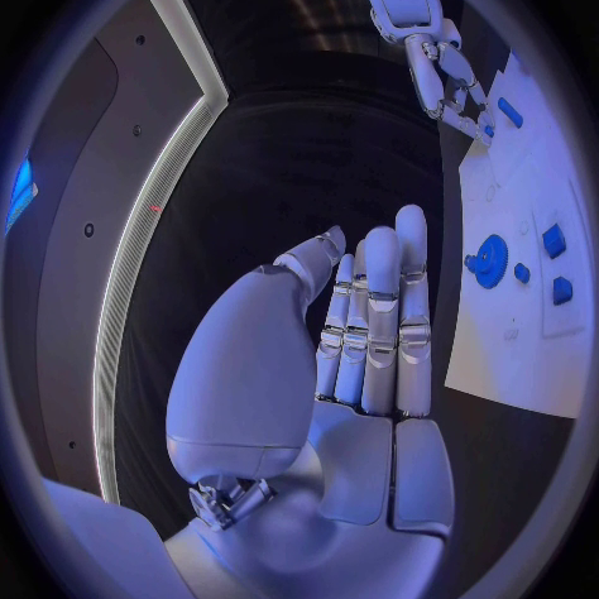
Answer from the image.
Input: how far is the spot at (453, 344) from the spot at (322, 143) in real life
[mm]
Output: 938 mm
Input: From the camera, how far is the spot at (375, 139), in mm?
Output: 706 mm
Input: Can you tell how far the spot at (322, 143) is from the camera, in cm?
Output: 77.9 cm
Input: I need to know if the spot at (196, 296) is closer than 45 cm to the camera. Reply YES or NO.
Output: NO
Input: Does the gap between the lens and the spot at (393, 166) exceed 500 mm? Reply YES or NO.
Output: YES
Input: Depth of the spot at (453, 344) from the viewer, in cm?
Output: 20.1 cm
